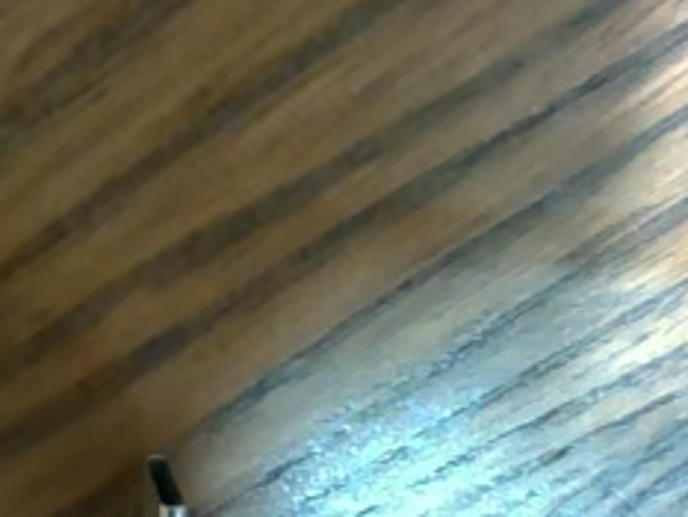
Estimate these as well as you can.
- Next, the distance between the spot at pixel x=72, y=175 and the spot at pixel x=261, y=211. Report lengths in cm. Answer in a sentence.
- A straight line from the spot at pixel x=72, y=175 to the spot at pixel x=261, y=211 would be 1.5cm long.
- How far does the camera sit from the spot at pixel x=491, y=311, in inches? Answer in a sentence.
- The distance between the lens and the spot at pixel x=491, y=311 is 3.3in.
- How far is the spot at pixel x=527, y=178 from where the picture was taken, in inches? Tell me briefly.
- The depth of the spot at pixel x=527, y=178 is 3.2in.
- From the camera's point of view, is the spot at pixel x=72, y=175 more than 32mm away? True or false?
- True
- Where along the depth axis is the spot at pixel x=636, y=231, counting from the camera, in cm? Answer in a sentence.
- The spot at pixel x=636, y=231 has a depth from the camera of 8.4cm.
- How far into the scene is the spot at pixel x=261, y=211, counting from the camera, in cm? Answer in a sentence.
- From where the picture was taken, the spot at pixel x=261, y=211 is about 7.7cm away.
